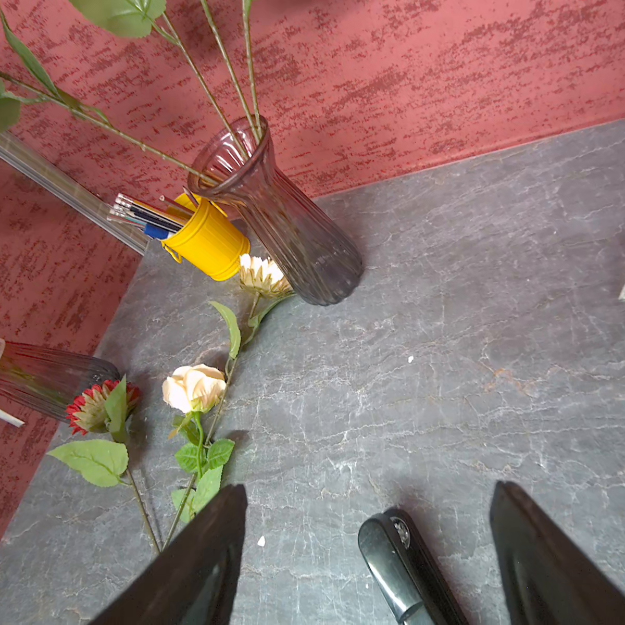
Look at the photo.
* **fingertip distance (the dark flared vase at (315, 254)):** 0.343 m
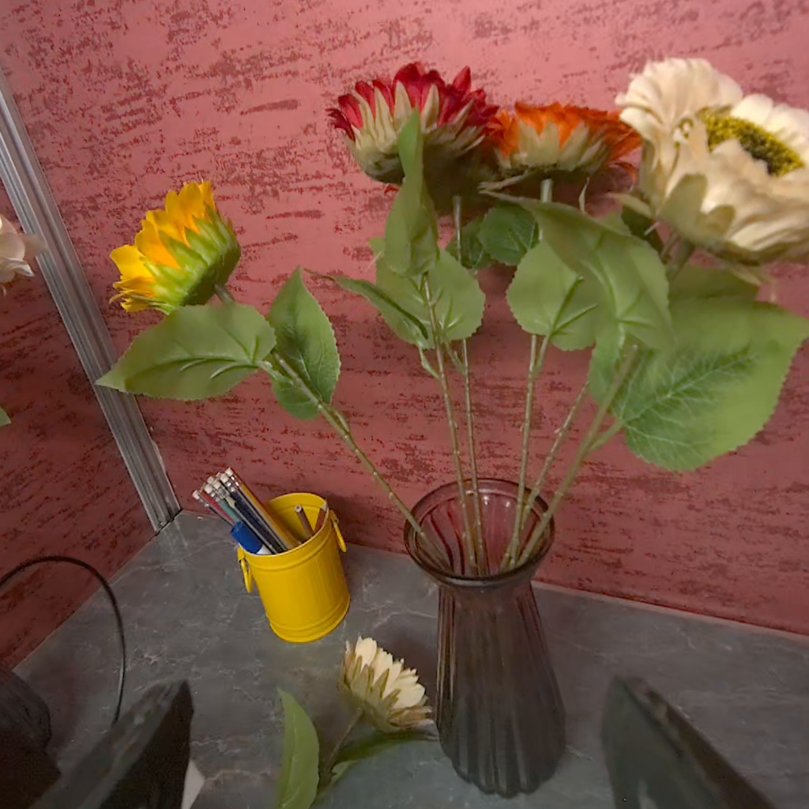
* **fingertip distance (the cream sunflower at (765, 194)):** 0.167 m
